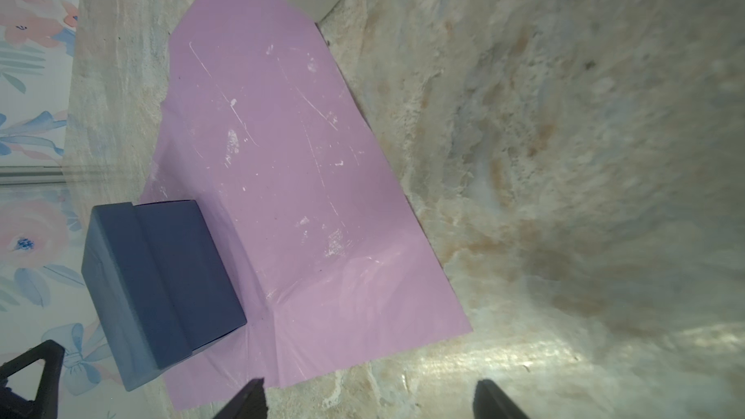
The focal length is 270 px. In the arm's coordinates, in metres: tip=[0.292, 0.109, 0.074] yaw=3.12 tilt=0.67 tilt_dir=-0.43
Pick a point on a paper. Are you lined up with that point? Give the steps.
Paper: pixel (267, 149)
Where the gripper would land if it went straight down: (438, 317)
Gap right in the image: about -0.131 m
Gap up in the image: about 0.085 m
Image right, in the arm's axes = (cos(yaw), sin(yaw)) = (cos(3.12), sin(3.12)) = (-1.000, 0.022)
Image up, in the arm's axes = (-sin(yaw), cos(yaw)) = (-0.022, -1.000)
Move = gap right * image right + gap up * image up = -0.131 * (-1.000, 0.022) + 0.085 * (-0.022, -1.000) = (0.129, -0.088) m
New position = tip + move = (0.292, 0.109) + (0.129, -0.088) = (0.421, 0.021) m
Length of the move = sqrt(0.129^2 + (-0.088)^2) = 0.156 m
Lined up (within 0.02 m)? 0.156 >= 0.02, so no
